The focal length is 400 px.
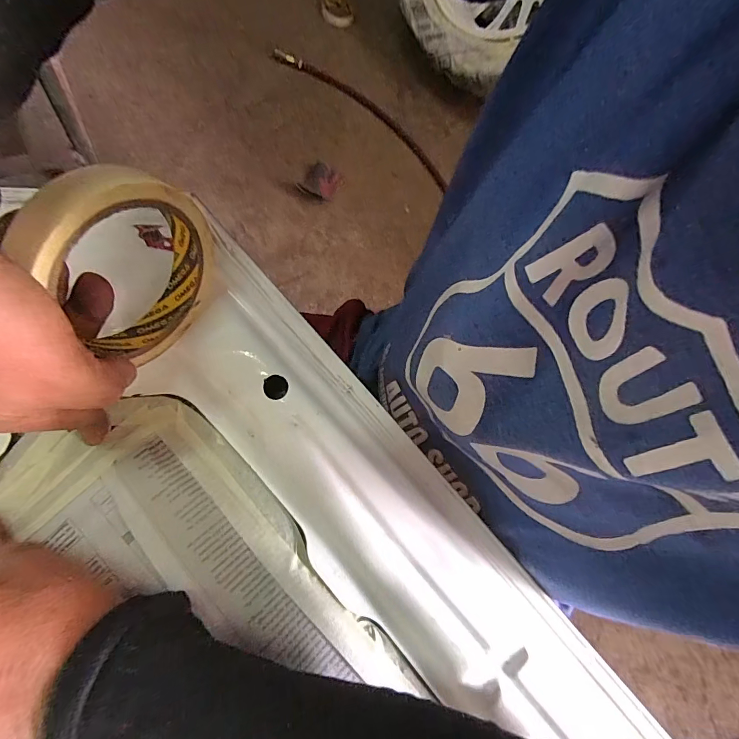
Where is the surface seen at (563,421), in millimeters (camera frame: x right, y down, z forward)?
(76, 21, 162)

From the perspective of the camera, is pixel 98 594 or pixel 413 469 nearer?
pixel 98 594

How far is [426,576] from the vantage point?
0.756 feet

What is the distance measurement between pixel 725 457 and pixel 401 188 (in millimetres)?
933

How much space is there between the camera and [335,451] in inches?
9.42

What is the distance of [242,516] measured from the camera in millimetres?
241

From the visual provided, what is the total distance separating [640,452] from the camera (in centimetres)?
13.6

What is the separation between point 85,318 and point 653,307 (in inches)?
9.37

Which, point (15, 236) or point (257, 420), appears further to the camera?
point (257, 420)

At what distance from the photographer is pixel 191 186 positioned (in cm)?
82.9

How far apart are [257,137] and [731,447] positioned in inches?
39.87

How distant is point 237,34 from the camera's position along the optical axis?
1.10 meters

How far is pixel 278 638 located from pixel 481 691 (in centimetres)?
11.5

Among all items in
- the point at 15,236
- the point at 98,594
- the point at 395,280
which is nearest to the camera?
the point at 15,236

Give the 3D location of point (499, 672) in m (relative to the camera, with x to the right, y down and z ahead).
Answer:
(0.071, 0.168, 0.218)

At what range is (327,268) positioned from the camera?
0.82 meters

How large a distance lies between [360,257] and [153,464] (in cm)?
69.0

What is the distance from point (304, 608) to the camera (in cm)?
23.0

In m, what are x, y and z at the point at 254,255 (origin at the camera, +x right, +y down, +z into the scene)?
(-0.232, -0.226, 0.808)

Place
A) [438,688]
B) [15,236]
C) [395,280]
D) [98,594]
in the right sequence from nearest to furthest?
[15,236], [98,594], [438,688], [395,280]

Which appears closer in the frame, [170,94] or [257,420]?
[257,420]

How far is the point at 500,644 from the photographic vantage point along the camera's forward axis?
223mm
